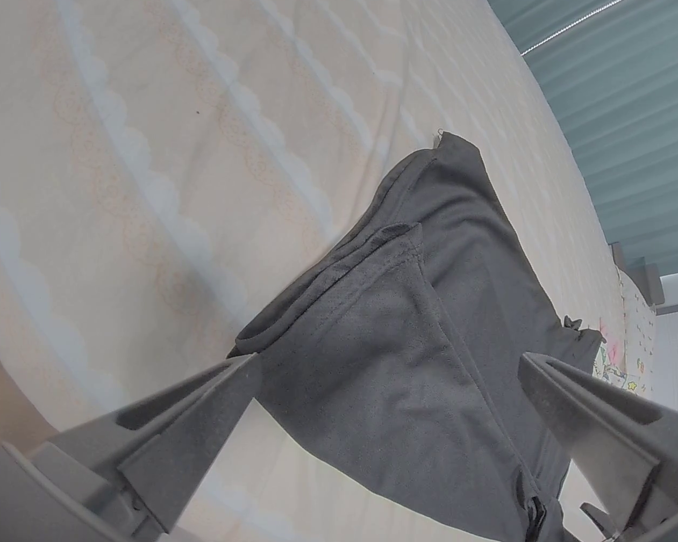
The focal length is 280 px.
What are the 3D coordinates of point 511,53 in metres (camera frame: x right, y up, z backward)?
(0.548, 0.704, -0.631)

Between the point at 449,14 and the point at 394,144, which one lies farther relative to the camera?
the point at 449,14

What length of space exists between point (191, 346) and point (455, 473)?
22.3 centimetres

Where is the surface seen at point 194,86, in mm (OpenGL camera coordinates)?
(-92, 106, -140)

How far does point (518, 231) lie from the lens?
343 millimetres

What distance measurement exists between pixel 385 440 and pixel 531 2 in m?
1.685

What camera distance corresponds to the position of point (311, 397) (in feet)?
0.502

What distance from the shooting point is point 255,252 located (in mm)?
153

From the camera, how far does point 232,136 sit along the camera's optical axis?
0.152 meters

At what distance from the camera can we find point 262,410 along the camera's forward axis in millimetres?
144

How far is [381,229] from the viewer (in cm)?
18.8

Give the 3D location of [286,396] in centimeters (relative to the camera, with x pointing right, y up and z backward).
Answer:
(-2.9, -6.7, -14.8)

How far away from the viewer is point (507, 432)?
250mm

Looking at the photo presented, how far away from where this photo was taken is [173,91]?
0.436 ft

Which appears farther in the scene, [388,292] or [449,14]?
[449,14]

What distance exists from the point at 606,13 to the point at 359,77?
4.979 feet

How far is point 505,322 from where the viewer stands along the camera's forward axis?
27.3cm

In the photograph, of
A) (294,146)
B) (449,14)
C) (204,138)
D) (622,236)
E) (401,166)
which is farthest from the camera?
(622,236)

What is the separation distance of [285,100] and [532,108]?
788 millimetres

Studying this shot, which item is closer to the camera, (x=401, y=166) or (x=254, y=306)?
(x=254, y=306)

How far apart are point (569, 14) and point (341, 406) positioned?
5.506 feet

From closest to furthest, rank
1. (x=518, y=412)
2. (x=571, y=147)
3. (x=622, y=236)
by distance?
1. (x=518, y=412)
2. (x=571, y=147)
3. (x=622, y=236)

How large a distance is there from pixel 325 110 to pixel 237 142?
0.078 metres
